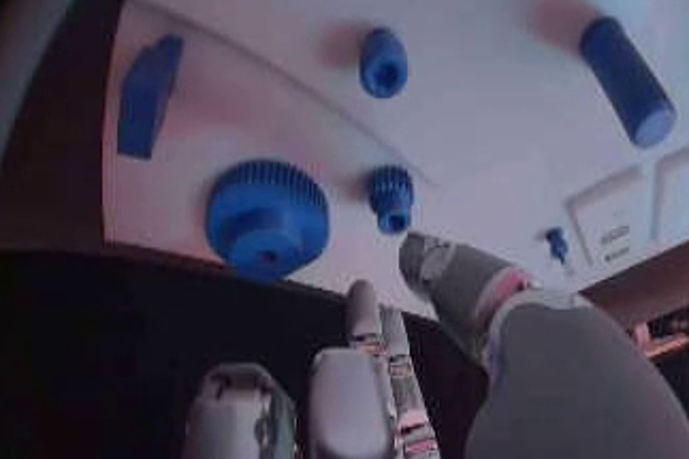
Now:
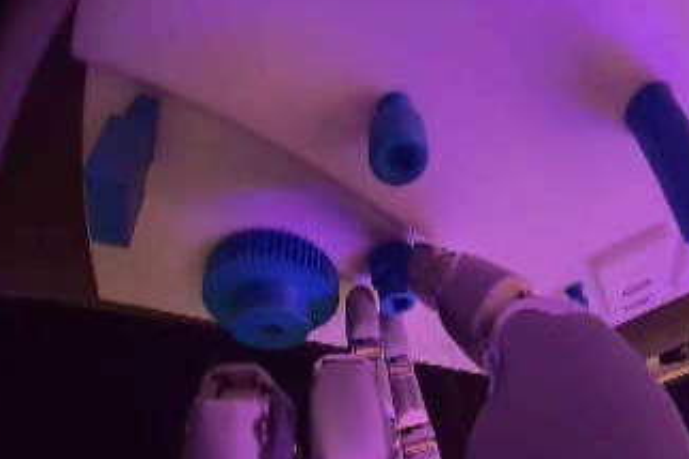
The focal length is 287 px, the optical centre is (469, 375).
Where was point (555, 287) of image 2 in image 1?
[536, 231]
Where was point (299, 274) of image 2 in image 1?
[295, 202]
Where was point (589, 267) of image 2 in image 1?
[566, 210]
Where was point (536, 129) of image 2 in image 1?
[502, 63]
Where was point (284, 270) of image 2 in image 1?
[281, 198]
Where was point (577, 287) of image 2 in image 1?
[556, 232]
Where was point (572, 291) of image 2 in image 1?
[552, 236]
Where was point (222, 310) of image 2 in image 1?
[223, 240]
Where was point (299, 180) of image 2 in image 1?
[299, 113]
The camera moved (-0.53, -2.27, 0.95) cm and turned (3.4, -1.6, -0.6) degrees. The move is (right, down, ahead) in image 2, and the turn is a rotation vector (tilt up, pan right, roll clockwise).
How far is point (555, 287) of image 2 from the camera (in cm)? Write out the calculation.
Same point in image 1: (536, 231)
Lens distortion: too large to triangulate
Depth: about 18.4 cm
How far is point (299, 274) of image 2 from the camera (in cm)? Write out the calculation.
Same point in image 1: (295, 202)
Lens distortion: too large to triangulate
Depth: about 9.7 cm
